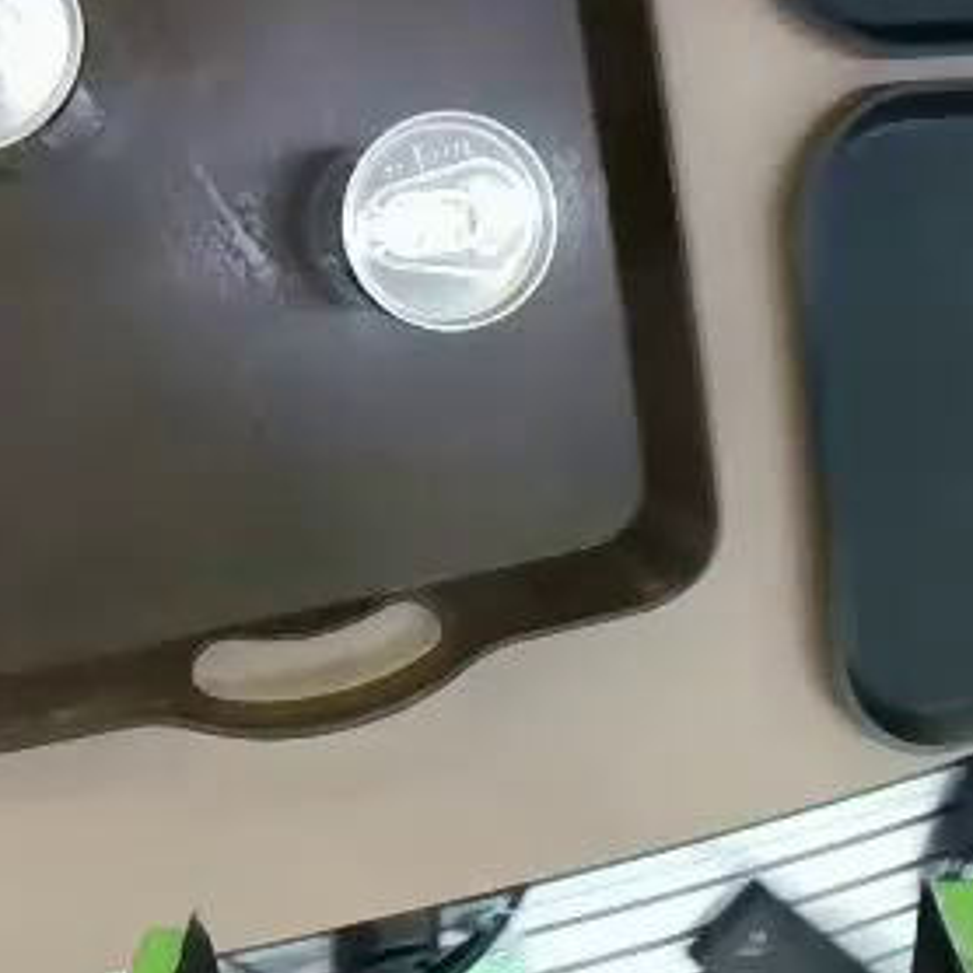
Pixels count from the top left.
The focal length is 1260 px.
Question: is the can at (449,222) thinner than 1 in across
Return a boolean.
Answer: false

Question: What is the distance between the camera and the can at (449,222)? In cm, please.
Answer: 28.6 cm

